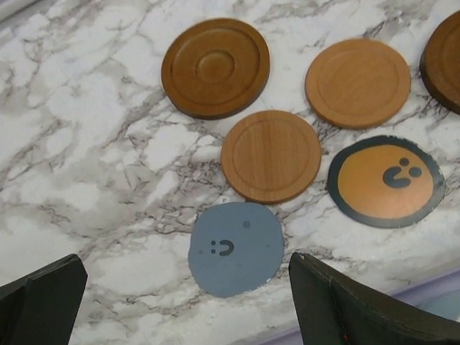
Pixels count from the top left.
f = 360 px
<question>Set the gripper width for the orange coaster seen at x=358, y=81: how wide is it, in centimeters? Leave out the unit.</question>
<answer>9.0</answer>
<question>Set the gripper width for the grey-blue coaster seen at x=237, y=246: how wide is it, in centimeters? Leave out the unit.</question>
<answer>8.5</answer>
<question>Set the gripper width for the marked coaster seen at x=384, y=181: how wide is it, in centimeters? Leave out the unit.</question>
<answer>9.2</answer>
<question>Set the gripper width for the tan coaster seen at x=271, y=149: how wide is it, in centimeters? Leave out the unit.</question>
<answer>8.8</answer>
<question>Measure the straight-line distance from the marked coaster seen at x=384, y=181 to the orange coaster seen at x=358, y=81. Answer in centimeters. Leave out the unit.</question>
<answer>9.6</answer>
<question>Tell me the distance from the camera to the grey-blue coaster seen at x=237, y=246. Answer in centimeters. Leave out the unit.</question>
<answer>31.5</answer>
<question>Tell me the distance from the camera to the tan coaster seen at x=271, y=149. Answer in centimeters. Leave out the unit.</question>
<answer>32.4</answer>
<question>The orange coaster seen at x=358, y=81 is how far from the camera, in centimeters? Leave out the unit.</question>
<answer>32.1</answer>
